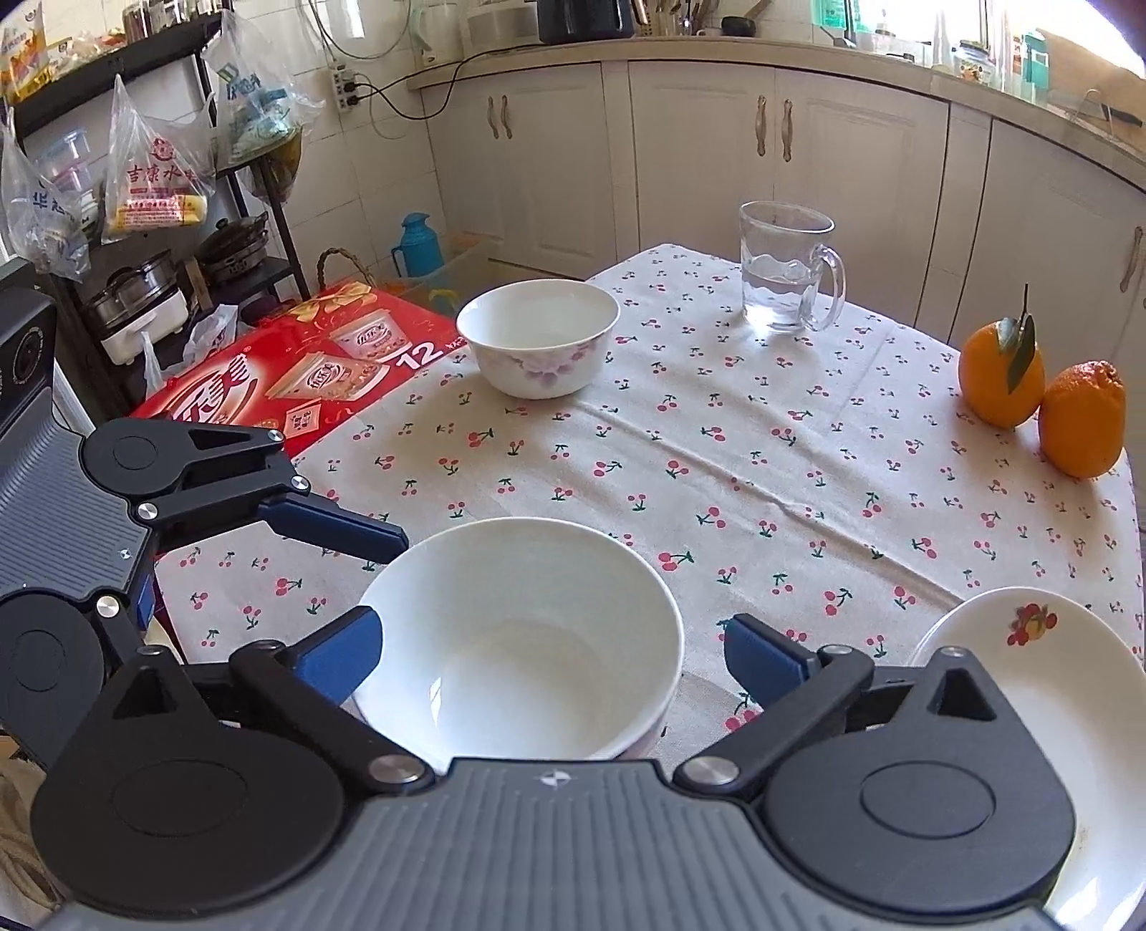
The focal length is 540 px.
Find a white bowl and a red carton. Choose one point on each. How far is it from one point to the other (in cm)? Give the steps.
White bowl: at (551, 311), depth ≈ 38.2 cm
Red carton: at (340, 350), depth ≈ 51.0 cm
Offset in the image plane ≈ 22.0 cm
Depth offset = 51.0 - 38.2 = 12.8 cm
Distance = sqrt(offset in the image plane^2 + depth offset^2) = sqrt(22.0^2 + 12.8^2) = 25.5 cm
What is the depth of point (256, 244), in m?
1.14
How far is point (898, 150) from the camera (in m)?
0.70
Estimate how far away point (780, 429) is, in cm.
32.0
